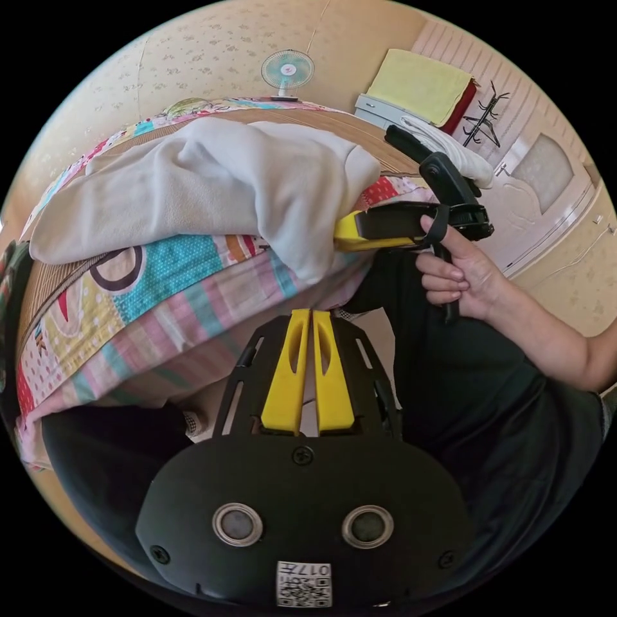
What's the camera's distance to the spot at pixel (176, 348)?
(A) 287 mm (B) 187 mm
B
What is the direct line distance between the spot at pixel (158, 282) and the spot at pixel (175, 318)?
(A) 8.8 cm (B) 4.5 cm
B
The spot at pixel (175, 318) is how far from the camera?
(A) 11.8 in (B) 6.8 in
B
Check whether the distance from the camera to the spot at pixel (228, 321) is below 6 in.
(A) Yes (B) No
B
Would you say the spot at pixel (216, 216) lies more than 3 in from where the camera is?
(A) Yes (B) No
A
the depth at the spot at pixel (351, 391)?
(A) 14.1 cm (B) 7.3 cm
B
